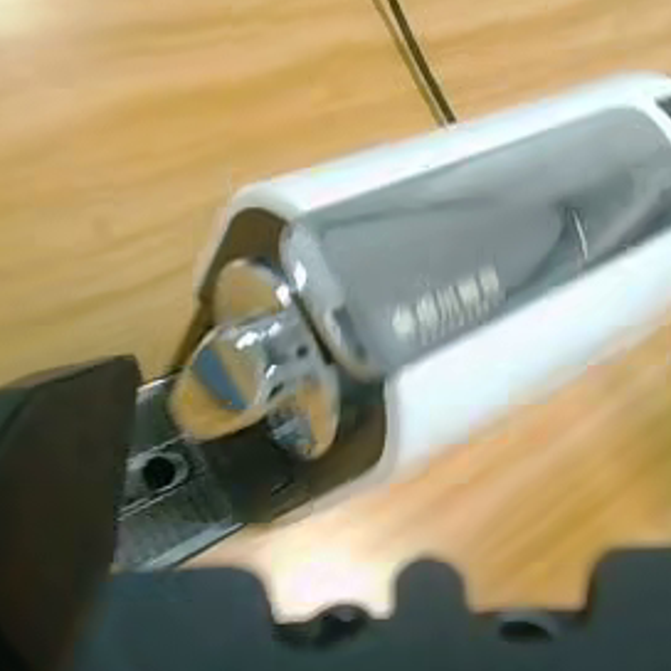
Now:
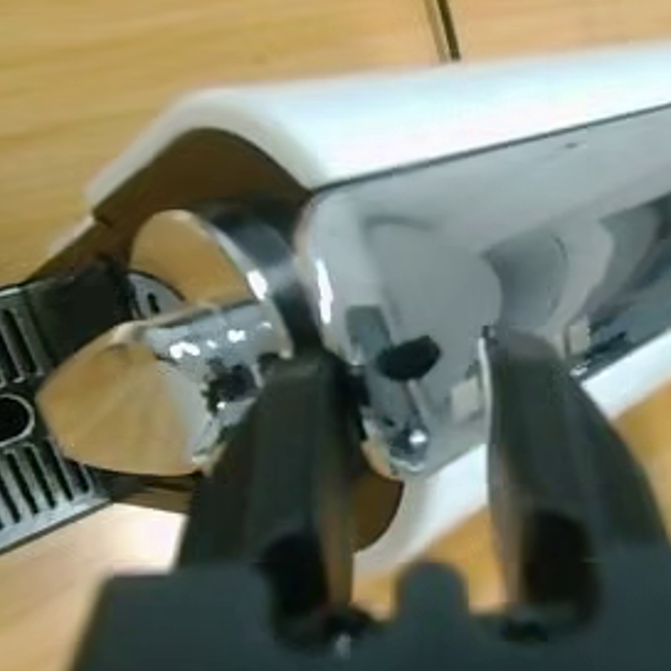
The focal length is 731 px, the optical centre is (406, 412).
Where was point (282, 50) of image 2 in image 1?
hidden
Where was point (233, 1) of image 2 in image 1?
[287, 157]
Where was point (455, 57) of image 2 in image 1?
hidden
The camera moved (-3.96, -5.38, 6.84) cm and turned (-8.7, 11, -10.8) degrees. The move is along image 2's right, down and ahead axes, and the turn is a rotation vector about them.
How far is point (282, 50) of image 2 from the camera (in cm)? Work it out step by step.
Same point in image 1: hidden, so can't triangulate
Depth by eye ≈ 35.9 cm
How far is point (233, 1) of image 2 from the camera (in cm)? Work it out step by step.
Same point in image 1: (287, 157)
Lens distortion: small
With the camera's turn undone = (287, 157) rotated by (8.7, -11, 10.8) degrees = (191, -26)
Shift in x = 191 - 233 = -42 px
Pixels from centre = 191 - 406 = -215 px
Depth = (focal length × move right - pixels from centre × move ahead) / shift = (731 × (-3.96) - (-215) × 6.84) / (-42) = (-2894.76 - (-1470.6)) / (-42) = -1424.16 / (-42) = 33.9 cm
